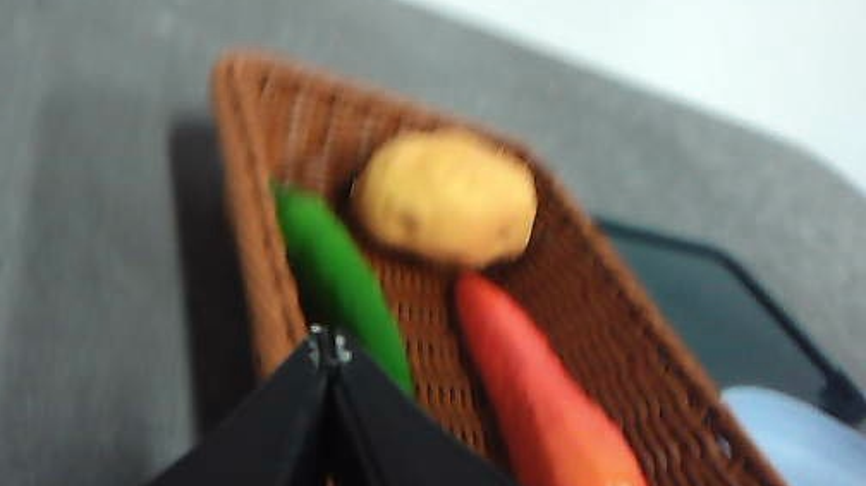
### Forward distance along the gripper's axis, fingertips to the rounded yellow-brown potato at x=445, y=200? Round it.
Still 21 cm.

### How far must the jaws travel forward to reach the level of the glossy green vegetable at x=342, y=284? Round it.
Roughly 15 cm.

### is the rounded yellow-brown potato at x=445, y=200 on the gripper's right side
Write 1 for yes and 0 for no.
1

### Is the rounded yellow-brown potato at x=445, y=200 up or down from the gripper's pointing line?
Go down.

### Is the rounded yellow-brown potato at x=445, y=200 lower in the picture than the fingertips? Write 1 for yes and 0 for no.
0.

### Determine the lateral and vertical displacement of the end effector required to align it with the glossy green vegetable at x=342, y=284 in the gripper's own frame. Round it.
Go 1 cm to the right and 6 cm down.

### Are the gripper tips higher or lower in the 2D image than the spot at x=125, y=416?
The gripper tips are higher in the 2D image.

